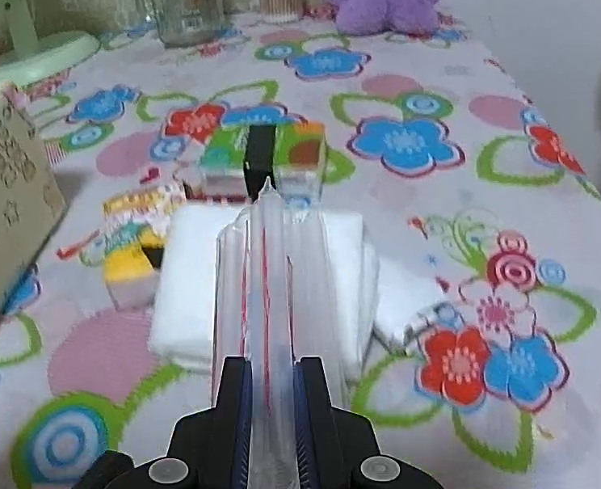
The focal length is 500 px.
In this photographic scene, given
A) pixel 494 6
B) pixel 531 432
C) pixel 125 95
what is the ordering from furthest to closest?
pixel 494 6 → pixel 125 95 → pixel 531 432

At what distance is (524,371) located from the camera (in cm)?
19.3

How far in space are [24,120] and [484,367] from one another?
27.7cm

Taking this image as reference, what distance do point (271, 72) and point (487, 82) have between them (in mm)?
205

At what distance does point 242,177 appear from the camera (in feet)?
0.96

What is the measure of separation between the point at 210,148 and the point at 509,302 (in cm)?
19.7

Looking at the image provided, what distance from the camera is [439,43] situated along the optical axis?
503 millimetres

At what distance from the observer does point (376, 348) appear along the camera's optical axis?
210 millimetres

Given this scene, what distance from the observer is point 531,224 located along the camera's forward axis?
26.4 cm

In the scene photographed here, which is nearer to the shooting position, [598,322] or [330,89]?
[598,322]

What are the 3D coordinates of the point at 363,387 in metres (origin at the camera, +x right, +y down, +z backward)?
(0.026, 0.058, -0.197)

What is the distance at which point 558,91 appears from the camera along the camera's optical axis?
71.1 cm

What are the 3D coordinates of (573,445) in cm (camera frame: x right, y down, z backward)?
(10.9, 7.8, -16.4)

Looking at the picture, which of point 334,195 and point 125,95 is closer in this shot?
point 334,195

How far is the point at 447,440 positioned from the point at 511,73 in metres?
0.68

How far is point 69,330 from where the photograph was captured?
229 millimetres

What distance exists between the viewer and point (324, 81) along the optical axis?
16.99 inches

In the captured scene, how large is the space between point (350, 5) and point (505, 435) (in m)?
0.49

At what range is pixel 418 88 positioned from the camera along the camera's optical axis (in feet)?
1.35

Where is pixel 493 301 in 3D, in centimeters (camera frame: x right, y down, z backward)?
(9.2, 2.7, -22.5)

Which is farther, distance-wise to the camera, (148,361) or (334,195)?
(334,195)

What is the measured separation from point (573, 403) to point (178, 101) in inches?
15.20

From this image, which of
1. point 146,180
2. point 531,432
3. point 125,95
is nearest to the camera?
point 531,432
